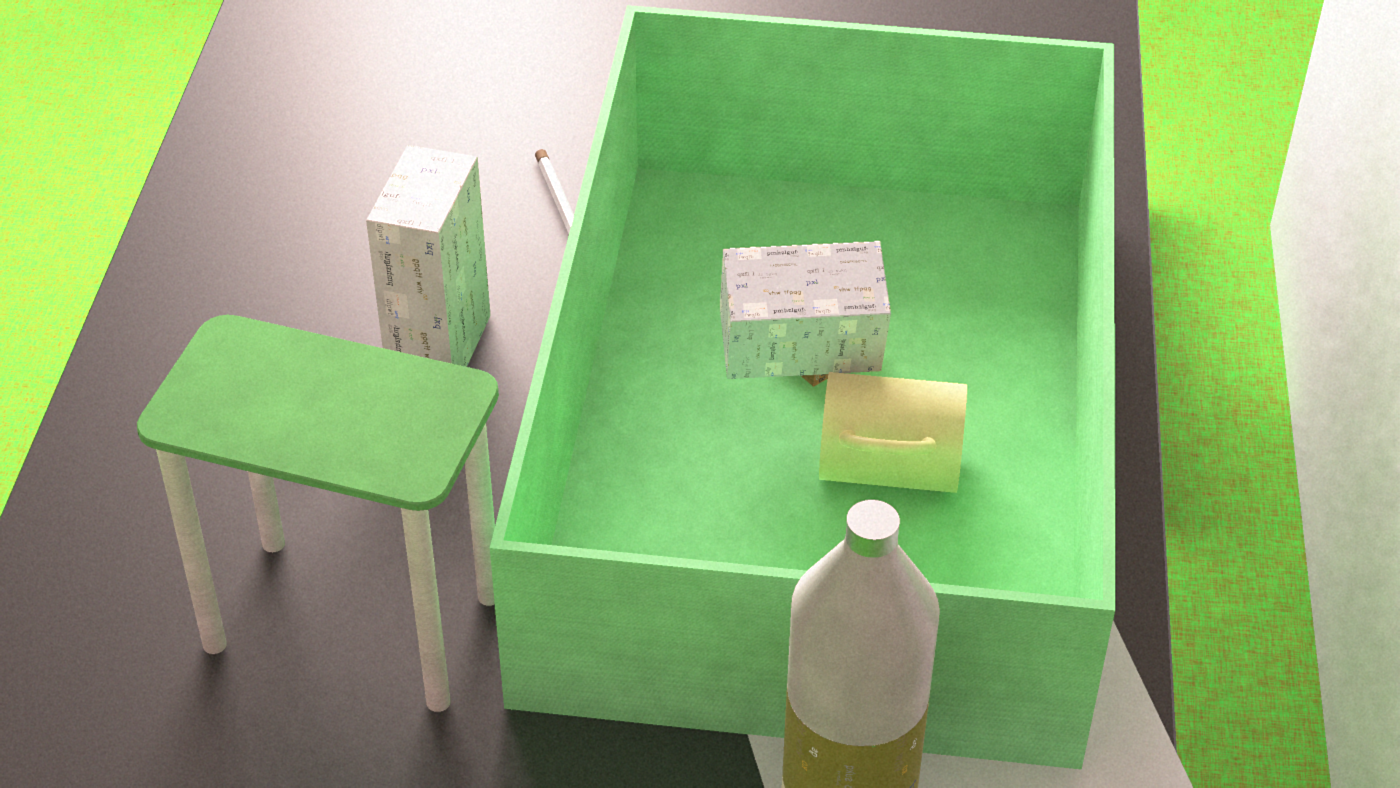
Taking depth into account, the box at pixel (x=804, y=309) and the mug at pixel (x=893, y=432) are 0.11 meters apart.
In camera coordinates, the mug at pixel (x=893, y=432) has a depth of 1.68 meters.
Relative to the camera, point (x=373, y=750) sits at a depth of 1.56 meters.
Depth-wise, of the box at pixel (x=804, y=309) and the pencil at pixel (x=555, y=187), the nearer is the box.
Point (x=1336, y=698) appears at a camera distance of 2.67 meters.
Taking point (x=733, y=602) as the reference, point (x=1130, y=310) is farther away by 0.40 meters.
